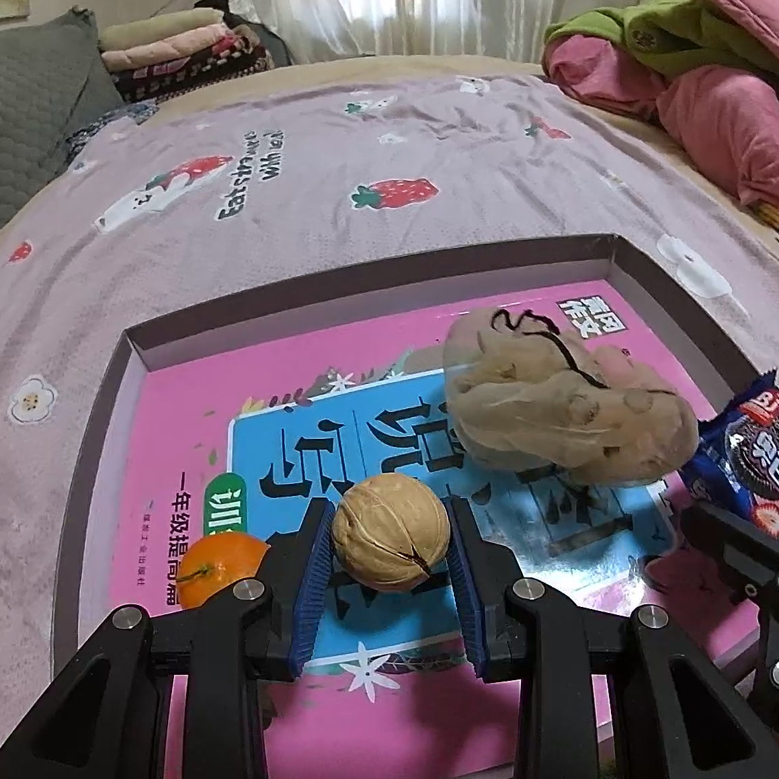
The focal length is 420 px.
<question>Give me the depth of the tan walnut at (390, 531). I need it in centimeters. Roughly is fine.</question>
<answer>10 cm.</answer>
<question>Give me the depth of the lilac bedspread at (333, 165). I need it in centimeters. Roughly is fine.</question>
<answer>37 cm.</answer>
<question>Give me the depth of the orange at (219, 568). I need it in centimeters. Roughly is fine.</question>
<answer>11 cm.</answer>
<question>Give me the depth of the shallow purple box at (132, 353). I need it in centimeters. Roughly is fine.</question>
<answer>20 cm.</answer>
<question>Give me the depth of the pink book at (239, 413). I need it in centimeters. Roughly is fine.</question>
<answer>19 cm.</answer>
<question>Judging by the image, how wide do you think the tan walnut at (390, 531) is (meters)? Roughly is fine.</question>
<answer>0.03 m.</answer>
